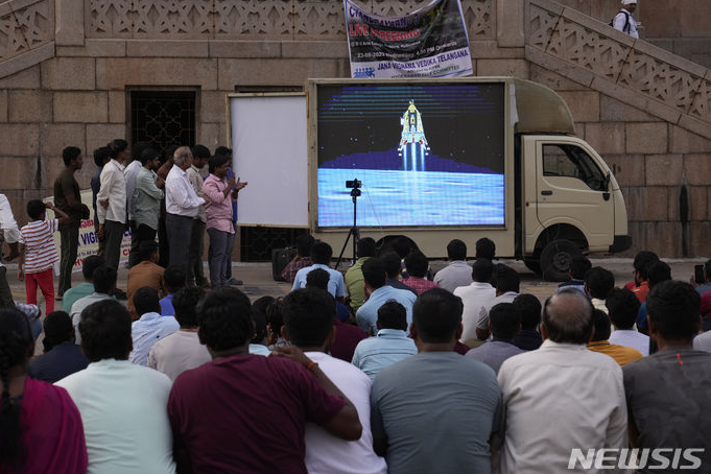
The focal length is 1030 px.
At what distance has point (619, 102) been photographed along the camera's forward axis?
18096mm

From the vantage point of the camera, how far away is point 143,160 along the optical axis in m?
12.8

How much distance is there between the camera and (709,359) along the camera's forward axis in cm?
455

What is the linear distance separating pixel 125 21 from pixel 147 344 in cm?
1187

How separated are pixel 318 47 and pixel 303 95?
2948 millimetres

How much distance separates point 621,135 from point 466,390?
14595mm

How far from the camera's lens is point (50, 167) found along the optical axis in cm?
1730

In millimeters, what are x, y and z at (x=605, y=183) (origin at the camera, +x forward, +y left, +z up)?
(15636, -3786, 816)

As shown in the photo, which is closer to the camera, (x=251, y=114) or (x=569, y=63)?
(x=251, y=114)

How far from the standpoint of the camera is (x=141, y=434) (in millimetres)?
4138

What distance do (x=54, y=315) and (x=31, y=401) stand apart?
2.22 metres

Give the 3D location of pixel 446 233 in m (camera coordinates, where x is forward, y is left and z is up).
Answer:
(15.23, -1.34, 0.05)

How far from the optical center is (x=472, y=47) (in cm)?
1800

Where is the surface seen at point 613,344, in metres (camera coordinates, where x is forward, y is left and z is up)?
(6.06, -1.52, -0.63)

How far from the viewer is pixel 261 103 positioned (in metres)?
15.3

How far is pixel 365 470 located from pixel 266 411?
562mm

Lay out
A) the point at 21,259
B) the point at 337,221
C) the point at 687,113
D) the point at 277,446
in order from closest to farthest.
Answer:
the point at 277,446, the point at 21,259, the point at 337,221, the point at 687,113

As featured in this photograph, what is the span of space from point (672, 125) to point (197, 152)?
9.06m

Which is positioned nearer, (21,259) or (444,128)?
(21,259)

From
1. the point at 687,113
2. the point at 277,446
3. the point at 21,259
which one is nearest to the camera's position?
the point at 277,446

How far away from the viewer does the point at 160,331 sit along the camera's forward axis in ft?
22.0

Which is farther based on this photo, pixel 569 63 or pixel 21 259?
pixel 569 63

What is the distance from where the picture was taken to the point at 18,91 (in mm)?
17200
